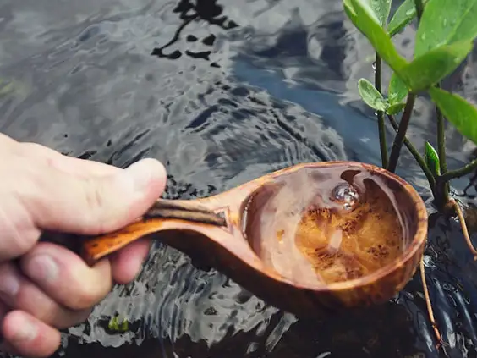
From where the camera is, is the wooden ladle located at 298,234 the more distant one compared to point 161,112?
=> no
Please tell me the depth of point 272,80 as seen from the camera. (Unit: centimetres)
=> The range from the camera to point 272,80 is 59.0 cm.
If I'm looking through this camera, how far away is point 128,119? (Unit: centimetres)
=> The estimated depth of point 128,119 from the camera is 57.0 cm.
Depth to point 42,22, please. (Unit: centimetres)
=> Measured from the camera, point 42,22 is 62.6 cm away.
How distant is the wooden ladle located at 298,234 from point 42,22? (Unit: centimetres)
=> A straight line from point 42,22 to the wooden ladle located at 298,234 would be 27.5 cm long.
